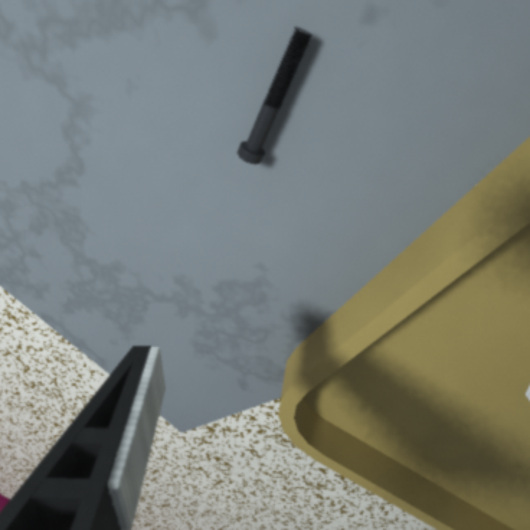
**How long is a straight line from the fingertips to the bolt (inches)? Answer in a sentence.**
The bolt sits 3.2 inches from the gripper's fingertips.

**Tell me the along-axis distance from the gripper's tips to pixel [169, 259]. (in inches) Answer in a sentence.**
In the pointing direction, the distance still to close between the jaws and pixel [169, 259] is 2.8 inches.

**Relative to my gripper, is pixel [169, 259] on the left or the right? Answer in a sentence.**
Pixel [169, 259] lies to the gripper's left.

